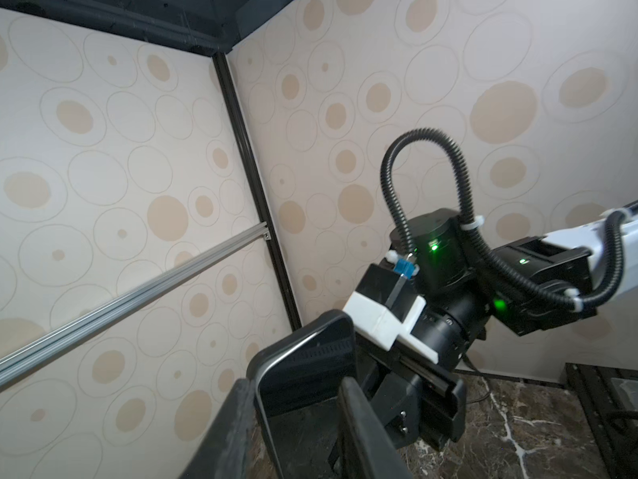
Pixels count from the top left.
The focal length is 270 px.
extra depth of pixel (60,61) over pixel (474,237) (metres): 0.212
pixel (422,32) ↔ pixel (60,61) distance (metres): 0.726
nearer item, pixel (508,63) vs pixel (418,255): pixel (418,255)
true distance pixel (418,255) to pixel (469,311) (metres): 0.075
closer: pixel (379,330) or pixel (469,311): pixel (379,330)
